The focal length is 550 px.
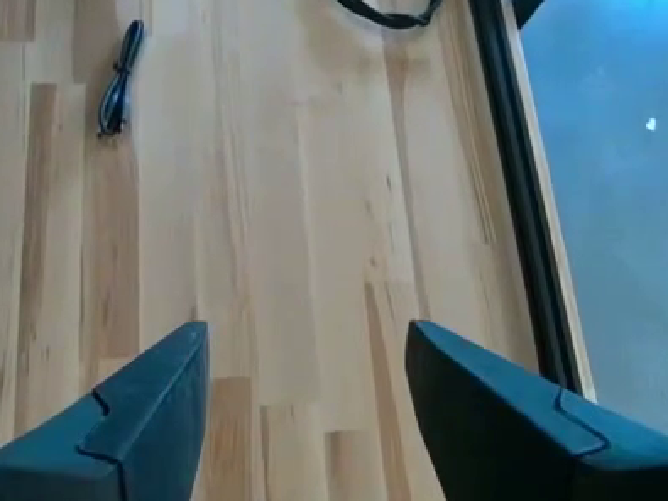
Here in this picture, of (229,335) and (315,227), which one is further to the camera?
(315,227)

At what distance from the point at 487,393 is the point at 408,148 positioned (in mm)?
442

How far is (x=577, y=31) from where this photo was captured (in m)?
1.777

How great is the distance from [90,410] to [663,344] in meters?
1.739

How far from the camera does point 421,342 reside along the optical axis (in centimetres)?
10.0

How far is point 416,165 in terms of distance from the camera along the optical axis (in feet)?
1.642

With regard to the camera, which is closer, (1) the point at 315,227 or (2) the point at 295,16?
(1) the point at 315,227

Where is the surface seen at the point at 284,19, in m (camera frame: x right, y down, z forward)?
(-0.047, -0.217, 0.509)

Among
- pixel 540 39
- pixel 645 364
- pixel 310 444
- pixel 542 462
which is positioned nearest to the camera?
pixel 542 462

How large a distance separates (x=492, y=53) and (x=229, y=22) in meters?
0.252

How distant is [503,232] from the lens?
0.503m

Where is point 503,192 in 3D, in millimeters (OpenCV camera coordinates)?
(150, -53, 514)

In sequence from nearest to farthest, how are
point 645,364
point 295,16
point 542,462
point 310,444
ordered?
point 542,462, point 310,444, point 295,16, point 645,364

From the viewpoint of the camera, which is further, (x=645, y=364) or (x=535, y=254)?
(x=645, y=364)

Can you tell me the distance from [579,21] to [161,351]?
201.2 cm

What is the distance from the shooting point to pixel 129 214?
425 millimetres

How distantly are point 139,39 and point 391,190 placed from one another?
25.7 centimetres

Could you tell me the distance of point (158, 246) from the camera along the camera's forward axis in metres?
0.424

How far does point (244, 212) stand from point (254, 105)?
100 millimetres

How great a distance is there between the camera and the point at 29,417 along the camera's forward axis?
14.50 inches

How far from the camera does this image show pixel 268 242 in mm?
448

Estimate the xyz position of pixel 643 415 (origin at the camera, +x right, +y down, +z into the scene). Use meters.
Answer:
(0.772, 0.415, 1.478)

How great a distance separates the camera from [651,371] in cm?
151.5
